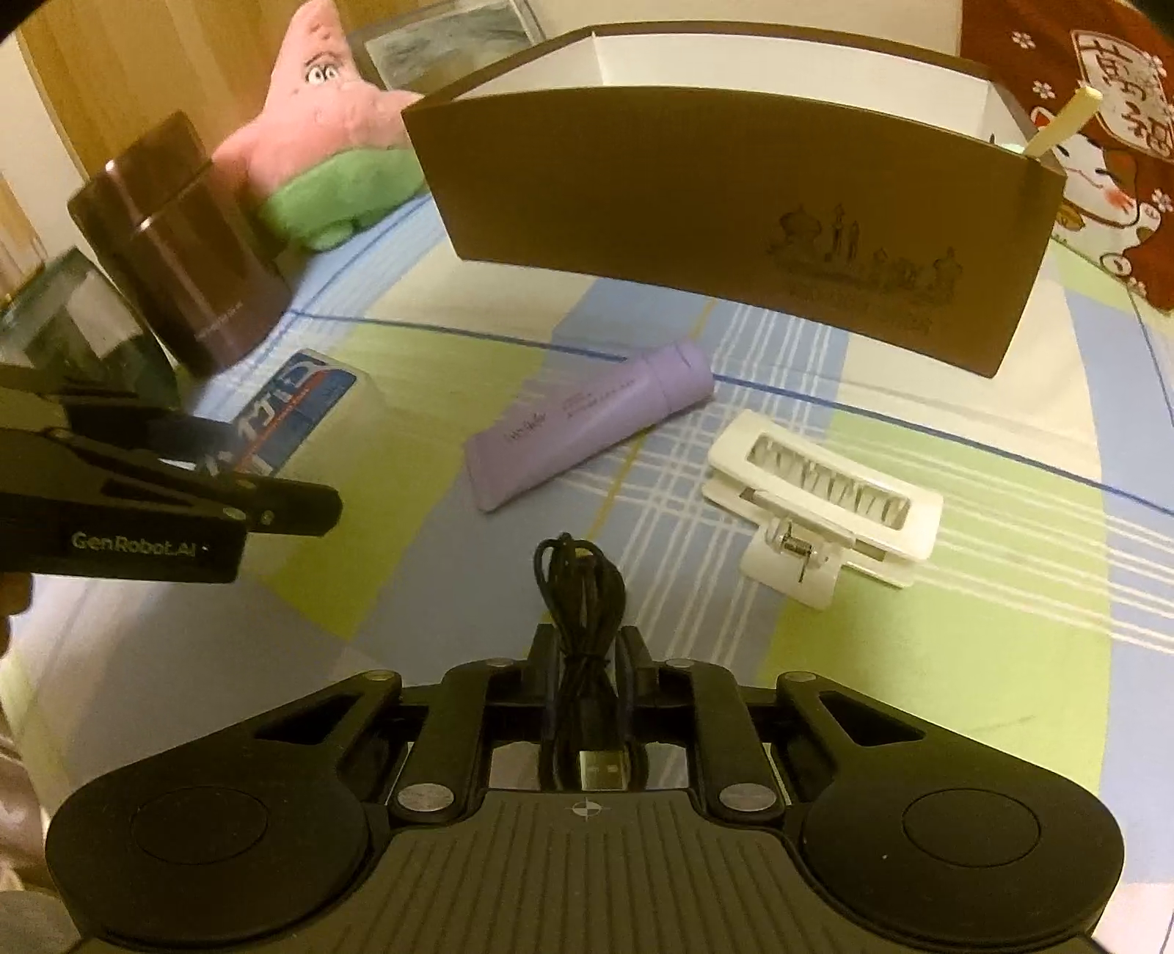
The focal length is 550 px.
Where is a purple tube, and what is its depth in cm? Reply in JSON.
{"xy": [536, 442], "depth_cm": 22.8}
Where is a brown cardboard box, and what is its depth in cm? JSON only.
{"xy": [813, 173], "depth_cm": 18.5}
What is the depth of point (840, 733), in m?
0.07
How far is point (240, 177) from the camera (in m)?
0.32
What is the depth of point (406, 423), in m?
0.27
